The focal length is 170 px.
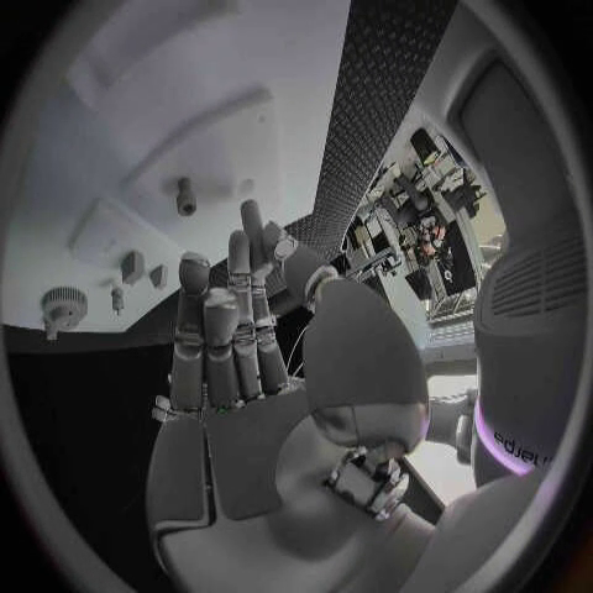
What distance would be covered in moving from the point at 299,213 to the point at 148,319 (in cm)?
31.4

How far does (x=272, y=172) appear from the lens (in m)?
0.135

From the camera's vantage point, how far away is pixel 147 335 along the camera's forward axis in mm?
296

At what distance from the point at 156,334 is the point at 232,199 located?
365mm

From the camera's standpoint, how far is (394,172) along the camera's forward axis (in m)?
1.846

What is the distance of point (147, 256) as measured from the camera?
12.7 centimetres

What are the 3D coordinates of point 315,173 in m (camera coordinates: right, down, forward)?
(0.026, -0.110, 0.167)

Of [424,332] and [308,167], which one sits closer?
[308,167]

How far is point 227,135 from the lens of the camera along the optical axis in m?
0.083

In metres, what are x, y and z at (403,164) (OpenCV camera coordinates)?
(1.575, -1.483, 1.760)

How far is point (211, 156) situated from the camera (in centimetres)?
9.0

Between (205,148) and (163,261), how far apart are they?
0.119 metres

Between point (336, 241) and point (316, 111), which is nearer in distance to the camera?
point (316, 111)

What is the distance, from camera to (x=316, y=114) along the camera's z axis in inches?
3.97

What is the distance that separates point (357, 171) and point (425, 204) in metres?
2.490

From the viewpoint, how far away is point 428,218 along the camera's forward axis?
1911 millimetres

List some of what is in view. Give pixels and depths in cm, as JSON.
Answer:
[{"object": "small peg", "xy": [187, 197], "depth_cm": 8.8}]

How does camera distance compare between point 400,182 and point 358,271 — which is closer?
point 358,271
